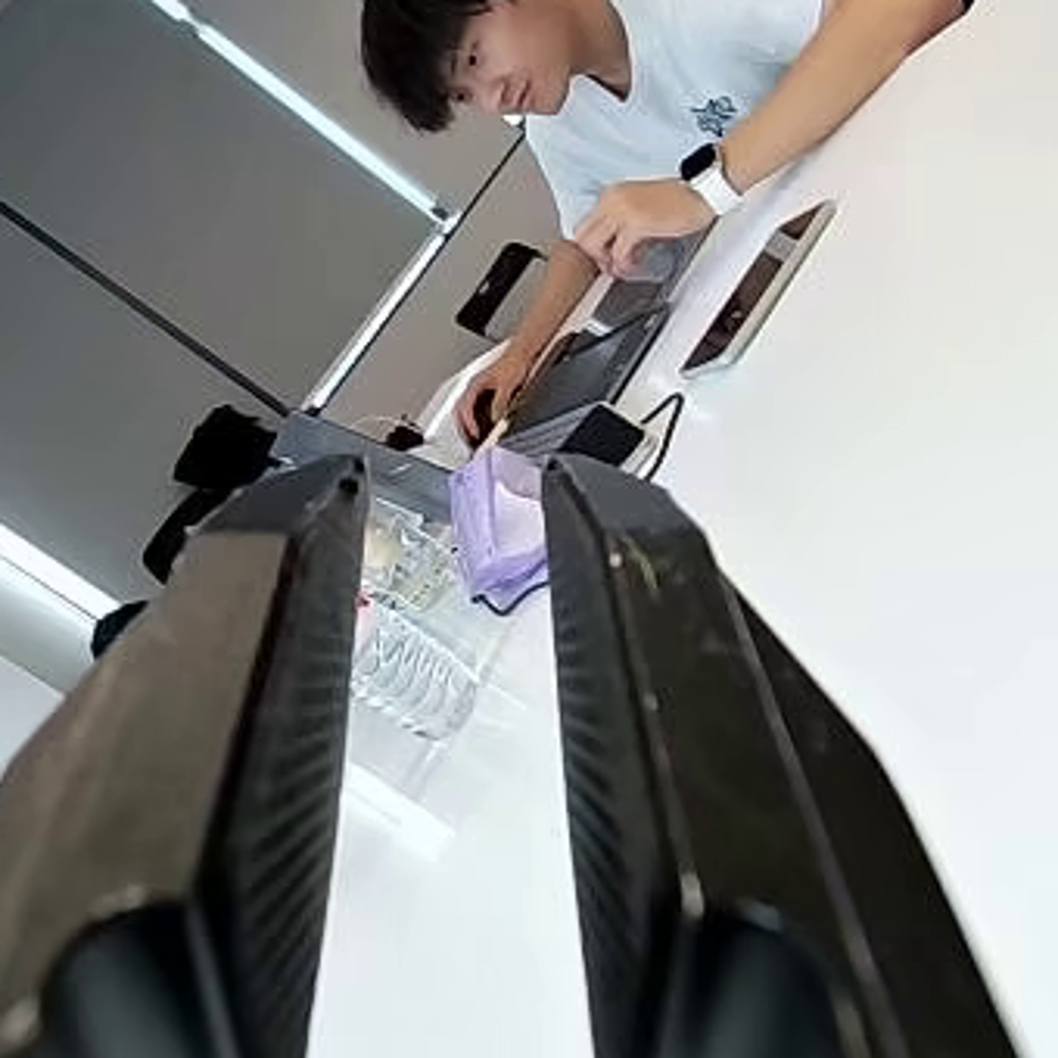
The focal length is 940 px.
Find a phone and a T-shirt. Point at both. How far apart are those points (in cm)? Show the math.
Phone: pixel (742, 312), depth ≈ 74.7 cm
T-shirt: pixel (720, 1), depth ≈ 95.8 cm
Gap across the image ≈ 34.6 cm
Depth gap = 95.8 - 74.7 = 21.1 cm
Distance = √(gap across the image² + depth gap²) = √(34.6² + 21.1²) = 40.5 cm
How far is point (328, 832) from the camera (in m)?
0.076
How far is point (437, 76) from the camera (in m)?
1.015
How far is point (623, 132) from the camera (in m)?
1.124
